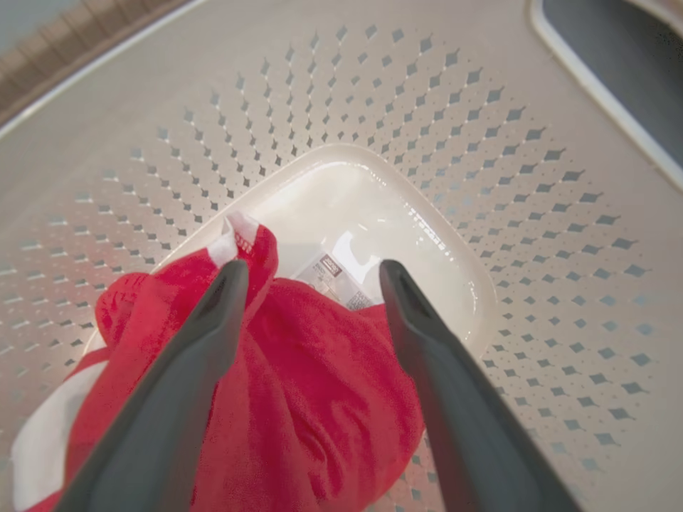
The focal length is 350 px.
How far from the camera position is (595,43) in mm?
303

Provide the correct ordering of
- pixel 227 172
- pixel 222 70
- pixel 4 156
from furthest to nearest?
pixel 227 172, pixel 222 70, pixel 4 156

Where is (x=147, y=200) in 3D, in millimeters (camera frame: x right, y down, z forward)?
(-83, -24, 144)

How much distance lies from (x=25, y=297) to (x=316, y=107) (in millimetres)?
150

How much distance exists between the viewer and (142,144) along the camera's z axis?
12.0 centimetres

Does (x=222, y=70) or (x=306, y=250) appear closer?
(x=222, y=70)

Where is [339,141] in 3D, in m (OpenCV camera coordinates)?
(-0.001, -0.069, 0.207)

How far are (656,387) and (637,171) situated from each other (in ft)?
0.282

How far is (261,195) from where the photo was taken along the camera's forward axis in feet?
0.715

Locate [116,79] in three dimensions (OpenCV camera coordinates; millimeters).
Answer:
(-65, -51, 94)

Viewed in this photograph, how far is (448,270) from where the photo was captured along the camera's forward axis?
24.1 cm

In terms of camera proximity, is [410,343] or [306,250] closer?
[410,343]

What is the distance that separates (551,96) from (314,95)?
9.8 centimetres

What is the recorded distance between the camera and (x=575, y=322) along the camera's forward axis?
17.7 cm

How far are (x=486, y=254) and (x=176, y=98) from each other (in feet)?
0.603

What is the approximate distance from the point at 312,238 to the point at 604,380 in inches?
6.65

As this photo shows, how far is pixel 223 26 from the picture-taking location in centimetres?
10.6

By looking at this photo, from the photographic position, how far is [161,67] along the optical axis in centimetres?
10.2

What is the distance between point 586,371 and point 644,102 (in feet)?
0.917

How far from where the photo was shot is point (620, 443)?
0.140 meters

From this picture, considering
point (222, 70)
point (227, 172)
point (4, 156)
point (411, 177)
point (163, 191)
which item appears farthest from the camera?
point (411, 177)

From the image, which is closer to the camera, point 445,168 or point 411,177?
point 445,168

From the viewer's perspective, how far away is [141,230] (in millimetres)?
155
